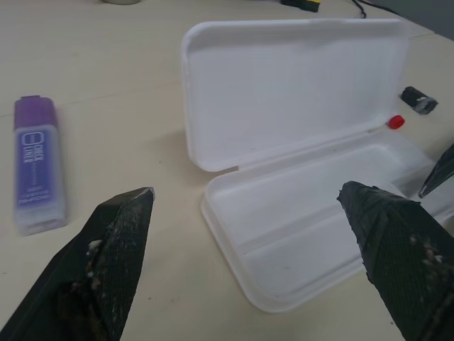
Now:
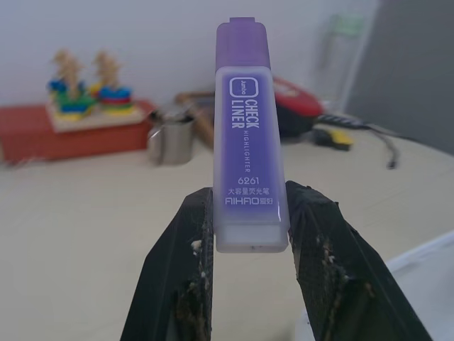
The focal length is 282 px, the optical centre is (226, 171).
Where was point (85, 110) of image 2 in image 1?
out of view
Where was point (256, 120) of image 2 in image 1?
moved
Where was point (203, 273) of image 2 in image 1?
on the gripper
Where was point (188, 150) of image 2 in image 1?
out of view
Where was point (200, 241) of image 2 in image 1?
on the gripper
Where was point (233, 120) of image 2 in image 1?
moved
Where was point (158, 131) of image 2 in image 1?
out of view
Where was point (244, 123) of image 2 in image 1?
moved
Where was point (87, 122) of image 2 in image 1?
out of view
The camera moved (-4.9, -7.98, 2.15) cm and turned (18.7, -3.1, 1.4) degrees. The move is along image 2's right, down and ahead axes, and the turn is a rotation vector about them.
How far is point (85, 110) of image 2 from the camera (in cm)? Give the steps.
Same point in image 1: out of view, so can't triangulate
Depth by eye ≈ 42.1 cm
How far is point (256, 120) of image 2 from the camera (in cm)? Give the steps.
Same point in image 1: it moved, so can't triangulate
Depth by eye ≈ 11.0 cm
